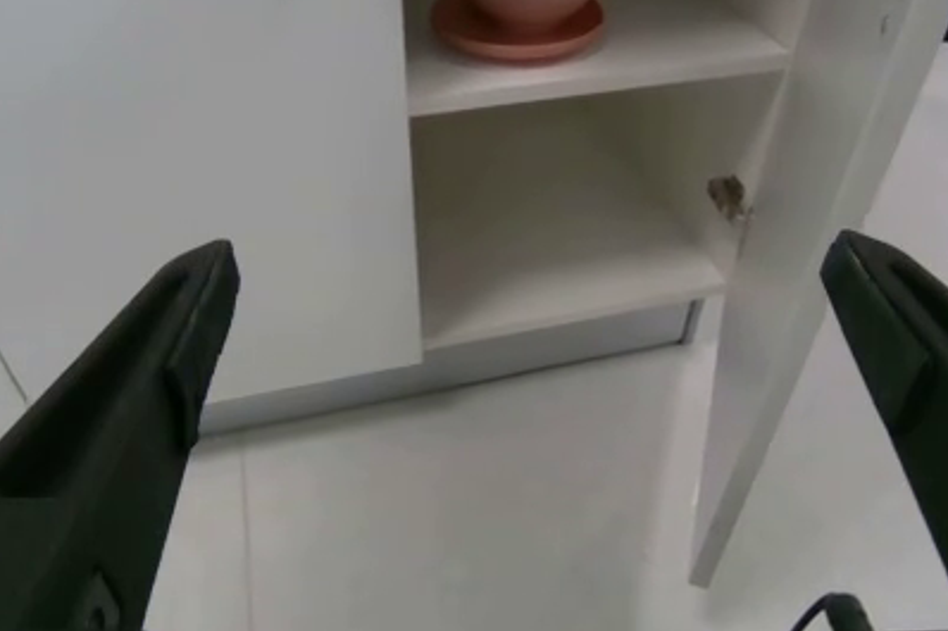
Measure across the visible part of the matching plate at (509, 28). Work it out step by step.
Real span ≈ 16.0 cm
Opposite edges: (431, 23), (602, 35)
Span in the image = sqrt((602 - 431)^2 + (35 - 23)^2) = 171 px
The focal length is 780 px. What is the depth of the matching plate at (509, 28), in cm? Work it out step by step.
Distance = focal length * real span / span in the image = 780 * 16.0 / 171 = 73.0 cm
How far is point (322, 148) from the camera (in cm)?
64.3
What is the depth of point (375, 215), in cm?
69.8
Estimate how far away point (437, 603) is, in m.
0.75
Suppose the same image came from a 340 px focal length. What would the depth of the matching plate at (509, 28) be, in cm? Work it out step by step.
Distance = focal length * real span / span in the image = 340 * 16.0 / 171 = 31.8 cm
